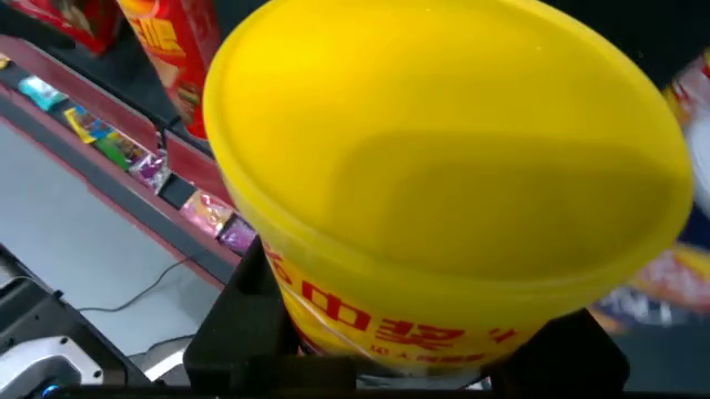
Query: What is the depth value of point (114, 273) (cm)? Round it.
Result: The depth is 125cm.
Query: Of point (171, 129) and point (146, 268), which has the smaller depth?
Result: Point (171, 129), I think.
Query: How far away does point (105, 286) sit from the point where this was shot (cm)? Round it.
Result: Estimated at 124cm.
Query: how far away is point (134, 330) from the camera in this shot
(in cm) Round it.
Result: Around 119cm.
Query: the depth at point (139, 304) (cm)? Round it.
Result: Looks like 122cm.
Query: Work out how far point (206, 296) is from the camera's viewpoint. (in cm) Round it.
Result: 123cm, roughly.
